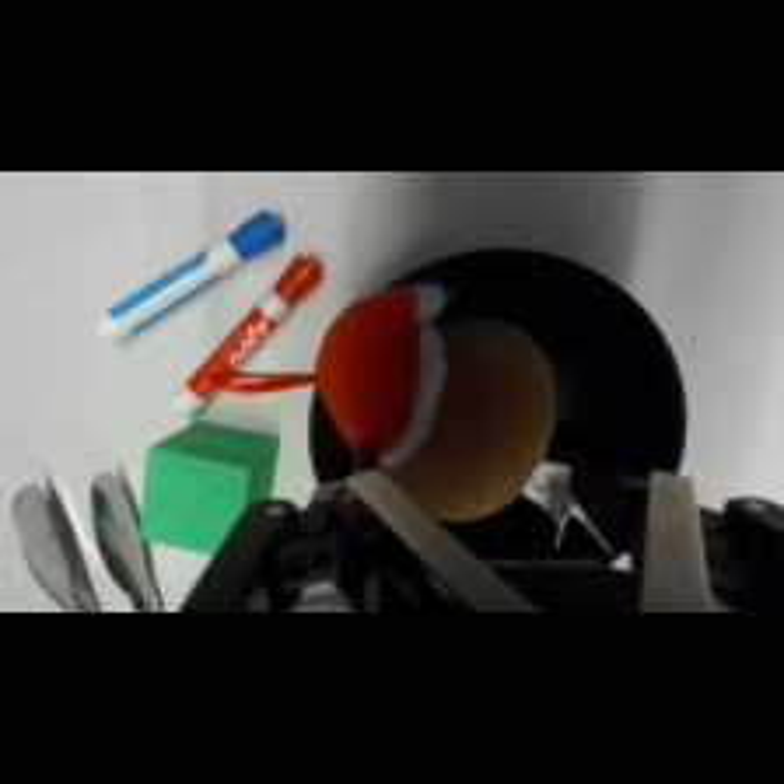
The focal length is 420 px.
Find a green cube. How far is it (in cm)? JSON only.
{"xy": [211, 481], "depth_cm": 22.8}
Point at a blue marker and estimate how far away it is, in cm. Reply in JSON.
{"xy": [194, 278], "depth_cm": 23.9}
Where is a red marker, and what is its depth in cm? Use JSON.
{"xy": [260, 330], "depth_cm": 24.4}
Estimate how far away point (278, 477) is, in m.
0.278
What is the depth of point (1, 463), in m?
0.285
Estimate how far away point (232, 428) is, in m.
0.271
